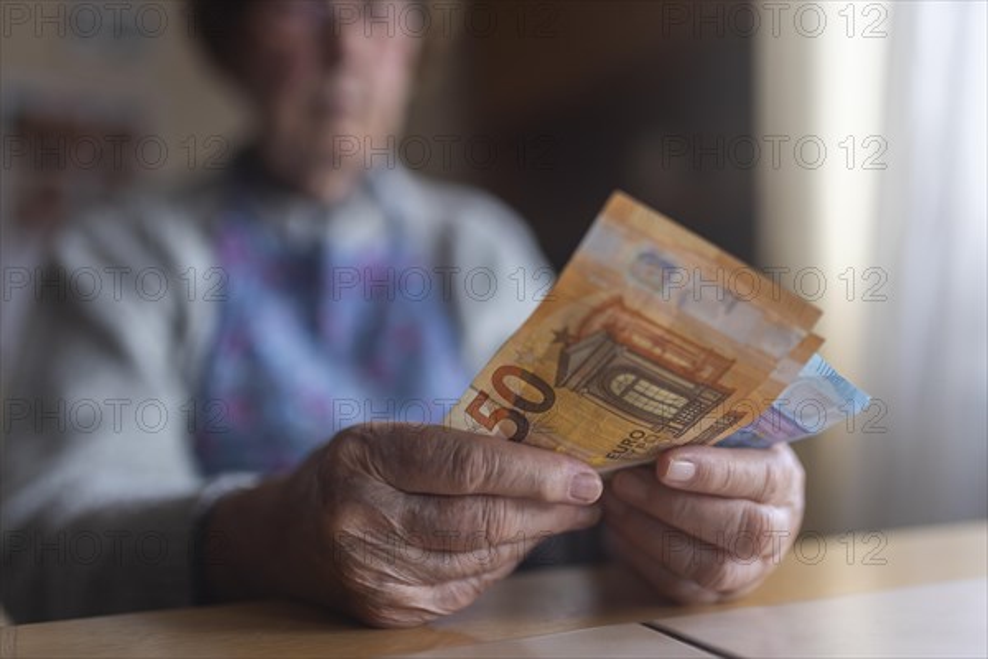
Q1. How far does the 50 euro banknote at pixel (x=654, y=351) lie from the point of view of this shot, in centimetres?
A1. 47.3 cm

